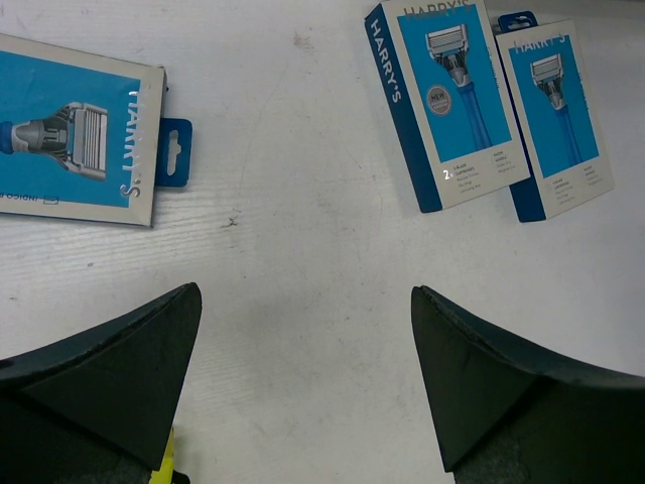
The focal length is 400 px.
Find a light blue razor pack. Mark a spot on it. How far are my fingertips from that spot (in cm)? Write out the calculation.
Where the fingertips would meet: pixel (307, 292), depth ≈ 14.9 cm
Light blue razor pack: pixel (86, 140), depth ≈ 26.0 cm
Ahead = object depth − fingertip depth = 26.0 − 14.9 = 11.1 cm
Right of the fingertips ≈ -15.0 cm
Down from the fingertips ≈ -8.7 cm
Total distance = √(ahead² + right² + down²) = √(11.1² + (-15.0)² + (-8.7)²) = 20.6 cm
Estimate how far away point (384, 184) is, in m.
0.373
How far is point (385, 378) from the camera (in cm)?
37.0
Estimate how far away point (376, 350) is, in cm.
36.7
